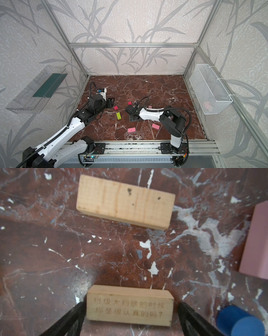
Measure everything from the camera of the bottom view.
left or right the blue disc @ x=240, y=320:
right
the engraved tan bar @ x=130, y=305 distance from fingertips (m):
0.014
